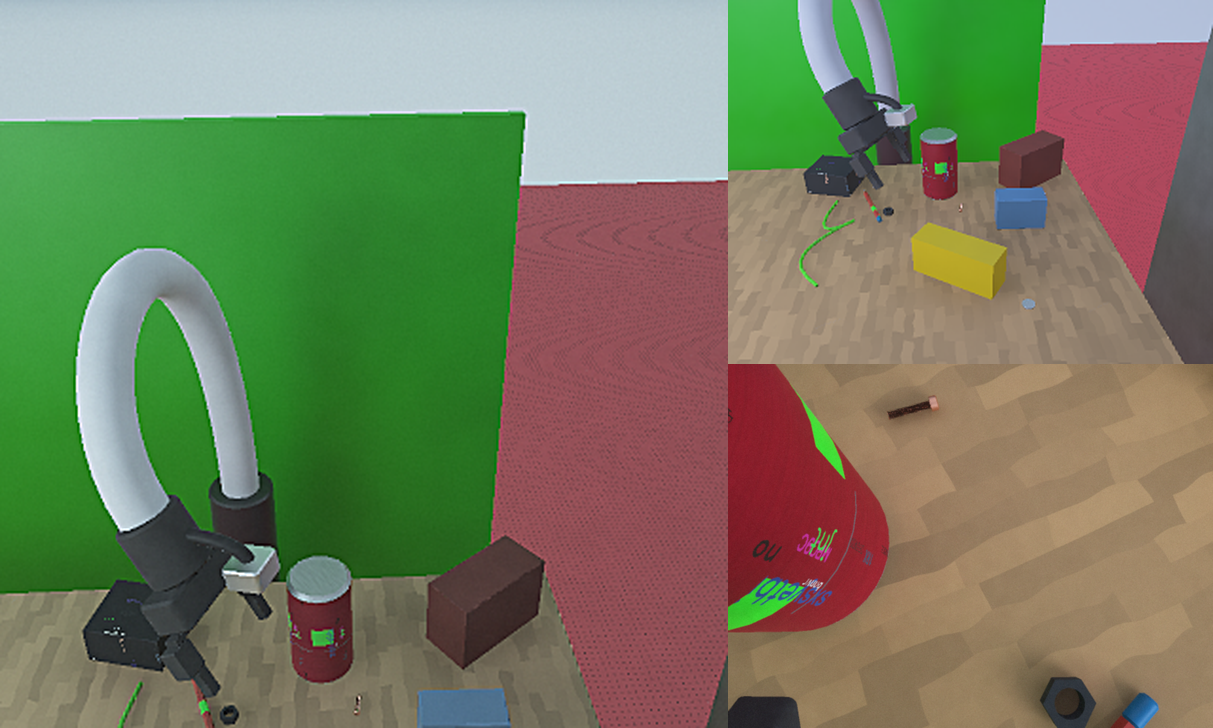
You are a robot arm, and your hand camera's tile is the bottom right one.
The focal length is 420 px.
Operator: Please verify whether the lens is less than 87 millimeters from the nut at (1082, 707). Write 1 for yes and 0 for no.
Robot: 0
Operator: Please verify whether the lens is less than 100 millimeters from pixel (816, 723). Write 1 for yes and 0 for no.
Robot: 0
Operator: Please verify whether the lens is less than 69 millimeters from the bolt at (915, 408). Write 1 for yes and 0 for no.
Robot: 0
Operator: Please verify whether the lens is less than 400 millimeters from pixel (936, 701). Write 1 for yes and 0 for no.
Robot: 1
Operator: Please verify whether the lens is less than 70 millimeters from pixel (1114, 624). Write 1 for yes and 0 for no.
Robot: 0
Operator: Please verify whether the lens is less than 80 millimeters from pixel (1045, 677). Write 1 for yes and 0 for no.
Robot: 0
